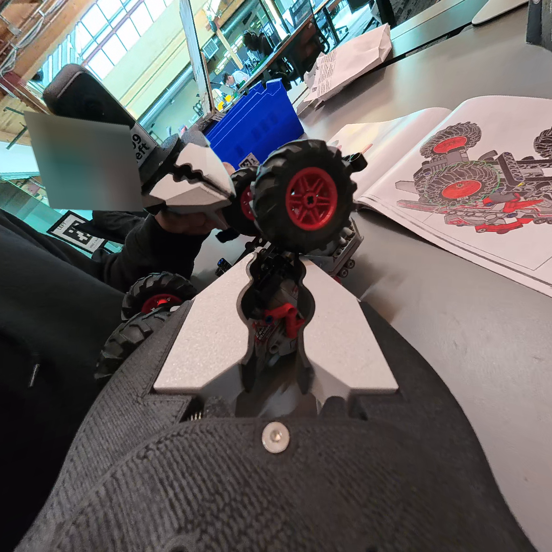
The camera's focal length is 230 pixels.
Q1. For this image, is point [14, 419] less than 30 centimetres away from the camera? Reply YES or NO.
A1. YES.

Q2. For this image, is point [287, 106] less than 18 centimetres away from the camera? Reply YES or NO.
A2. NO.

Q3. For this image, is point [95, 322] less than 10 centimetres away from the camera? Reply YES or NO.
A3. NO.

Q4. For this image, is point [318, 43] less than 100 centimetres away from the camera? Reply YES or NO.
A4. NO.

